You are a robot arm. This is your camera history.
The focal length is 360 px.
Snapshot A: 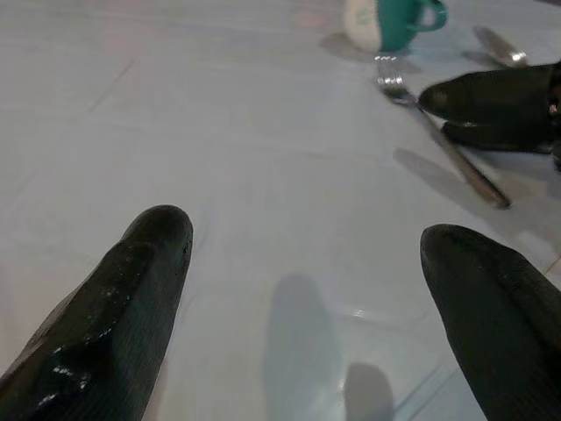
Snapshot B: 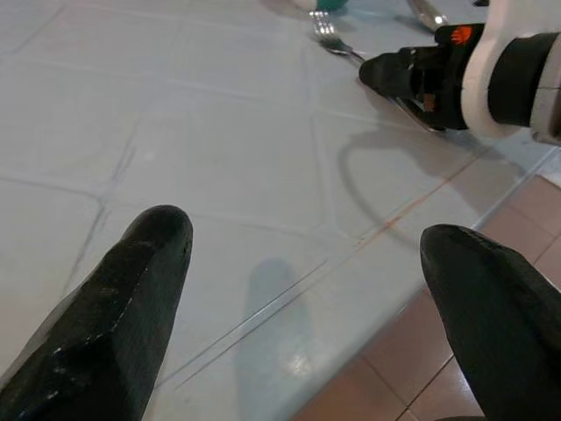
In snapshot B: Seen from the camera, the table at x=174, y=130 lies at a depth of 0.216m.
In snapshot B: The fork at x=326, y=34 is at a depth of 0.332m.
